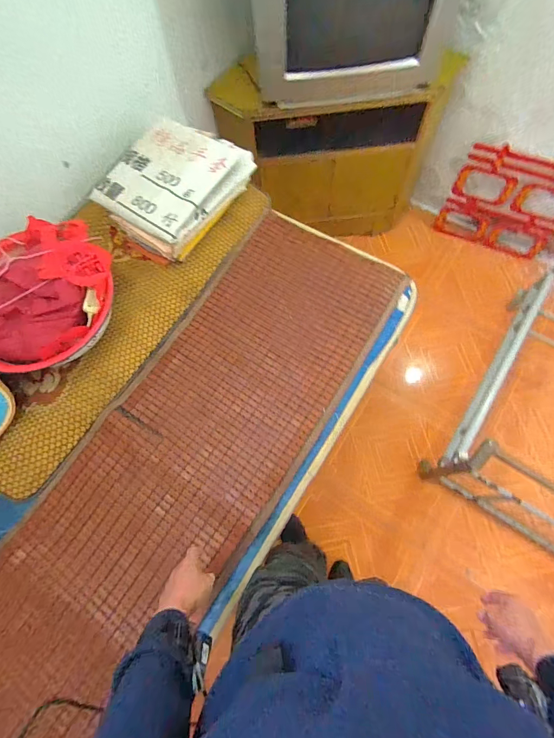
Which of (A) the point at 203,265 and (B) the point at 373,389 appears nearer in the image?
(A) the point at 203,265

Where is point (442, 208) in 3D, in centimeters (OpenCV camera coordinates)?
(81.0, -78.6, 168.7)

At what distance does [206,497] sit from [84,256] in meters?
0.66

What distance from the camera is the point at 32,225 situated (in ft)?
2.94

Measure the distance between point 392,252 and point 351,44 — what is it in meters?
0.92

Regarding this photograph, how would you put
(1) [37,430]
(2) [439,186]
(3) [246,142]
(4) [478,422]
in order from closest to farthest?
(1) [37,430] → (4) [478,422] → (3) [246,142] → (2) [439,186]

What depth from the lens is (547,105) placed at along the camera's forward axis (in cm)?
127.7

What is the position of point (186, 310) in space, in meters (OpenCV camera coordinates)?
(-0.253, -0.162, 0.959)

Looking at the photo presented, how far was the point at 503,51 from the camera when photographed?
47.69 inches

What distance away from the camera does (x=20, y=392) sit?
0.87 meters

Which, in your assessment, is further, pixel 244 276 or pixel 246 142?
pixel 246 142

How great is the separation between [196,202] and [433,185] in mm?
1364

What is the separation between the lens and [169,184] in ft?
2.97

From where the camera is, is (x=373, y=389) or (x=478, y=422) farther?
(x=373, y=389)

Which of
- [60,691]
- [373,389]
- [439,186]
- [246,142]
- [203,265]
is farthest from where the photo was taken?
[439,186]

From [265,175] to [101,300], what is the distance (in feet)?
3.12

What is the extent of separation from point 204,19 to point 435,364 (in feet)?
5.02

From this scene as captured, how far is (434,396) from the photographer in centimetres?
151.1

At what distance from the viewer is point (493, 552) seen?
129.5 cm

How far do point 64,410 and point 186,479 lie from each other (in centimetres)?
35.8

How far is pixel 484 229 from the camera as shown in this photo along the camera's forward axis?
1.70 metres

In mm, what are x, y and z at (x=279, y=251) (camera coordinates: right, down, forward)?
(7, -337, 990)

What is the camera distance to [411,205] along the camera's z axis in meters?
1.78
